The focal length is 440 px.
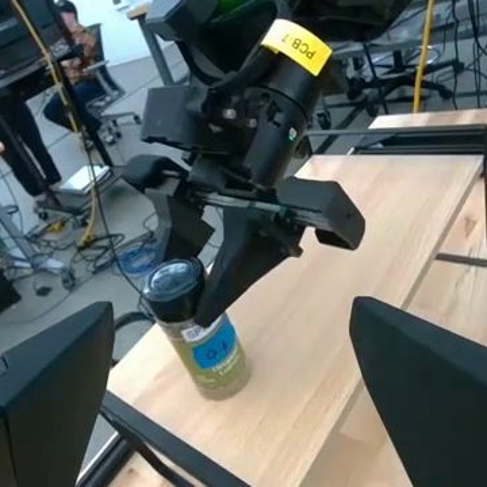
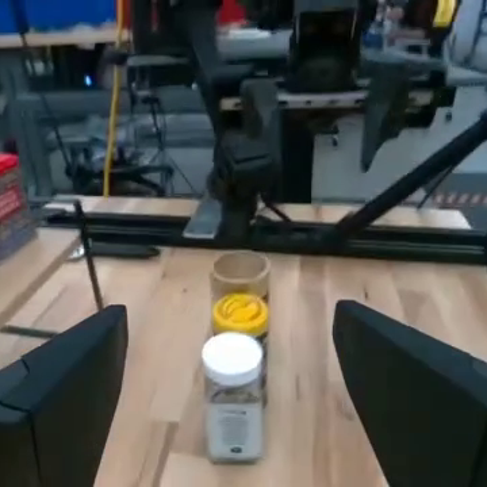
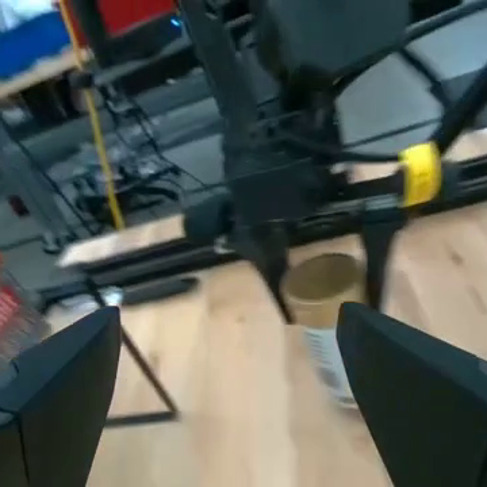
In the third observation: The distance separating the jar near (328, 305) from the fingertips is 7.8 inches.
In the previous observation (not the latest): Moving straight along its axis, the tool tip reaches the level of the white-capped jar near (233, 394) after 6.8 inches.
